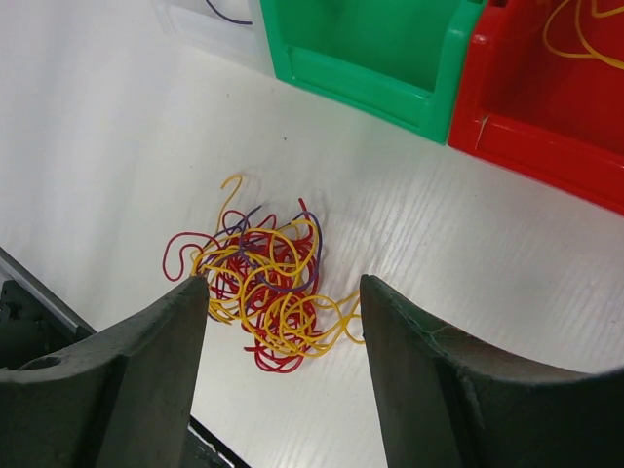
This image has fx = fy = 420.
How much approach distance remains between the fingertips and the green bin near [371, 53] (centimetres)? Format: JSON
Answer: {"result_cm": 18.2}
How should I move, left or right, to get my gripper in line with the green bin? Format: JSON
Answer: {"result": "right"}
